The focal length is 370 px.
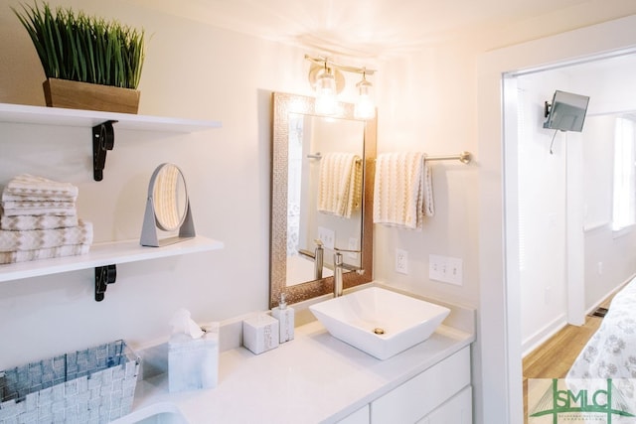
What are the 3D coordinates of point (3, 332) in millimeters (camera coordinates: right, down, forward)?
(-883, 338, 1031)

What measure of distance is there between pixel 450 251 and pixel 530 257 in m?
1.75

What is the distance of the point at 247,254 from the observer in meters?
1.54

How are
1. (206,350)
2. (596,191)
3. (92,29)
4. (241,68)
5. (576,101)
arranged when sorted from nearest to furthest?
1. (92,29)
2. (206,350)
3. (241,68)
4. (576,101)
5. (596,191)

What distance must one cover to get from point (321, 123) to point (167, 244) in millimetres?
916

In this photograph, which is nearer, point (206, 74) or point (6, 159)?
point (6, 159)

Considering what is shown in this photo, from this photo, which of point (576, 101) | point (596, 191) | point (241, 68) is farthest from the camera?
point (596, 191)

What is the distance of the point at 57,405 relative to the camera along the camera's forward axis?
93 centimetres

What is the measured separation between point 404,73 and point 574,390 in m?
2.20

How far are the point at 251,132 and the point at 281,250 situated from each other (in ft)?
1.71

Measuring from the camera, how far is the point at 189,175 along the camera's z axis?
1.36 meters

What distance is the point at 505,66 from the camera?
1450mm

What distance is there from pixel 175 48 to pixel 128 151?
0.41 metres

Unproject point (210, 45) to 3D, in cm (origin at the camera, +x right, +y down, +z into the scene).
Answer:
(-41, -63, 139)

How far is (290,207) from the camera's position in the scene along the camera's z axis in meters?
1.64

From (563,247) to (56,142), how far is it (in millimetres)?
3985

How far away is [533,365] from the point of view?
2.92m

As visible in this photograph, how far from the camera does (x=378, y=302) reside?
1799 mm

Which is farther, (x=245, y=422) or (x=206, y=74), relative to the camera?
(x=206, y=74)

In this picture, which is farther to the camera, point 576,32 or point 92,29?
point 576,32

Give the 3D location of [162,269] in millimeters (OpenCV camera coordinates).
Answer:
(-554, 205, 1308)

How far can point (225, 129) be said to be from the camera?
1.44 meters

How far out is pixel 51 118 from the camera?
0.97 metres
